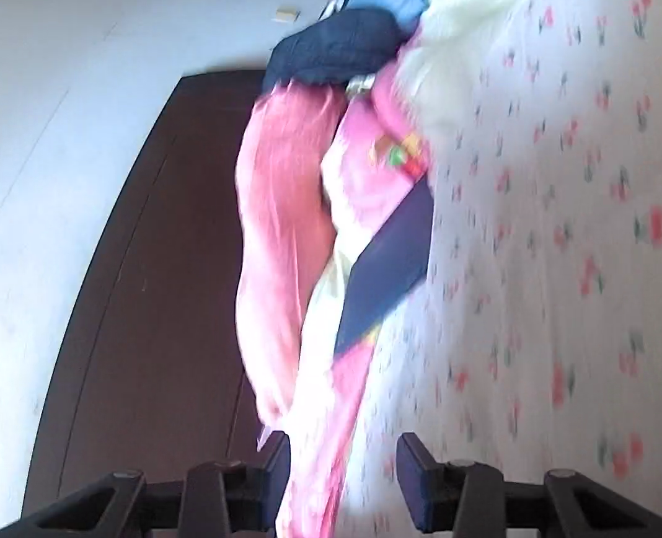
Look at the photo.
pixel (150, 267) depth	94.8 cm
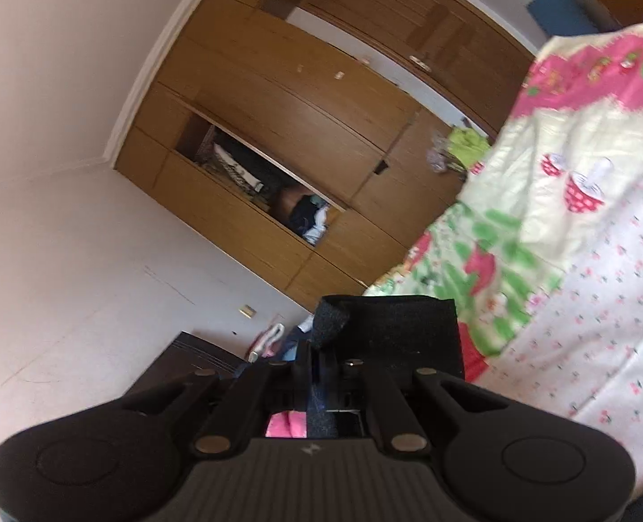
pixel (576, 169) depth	45.5 cm
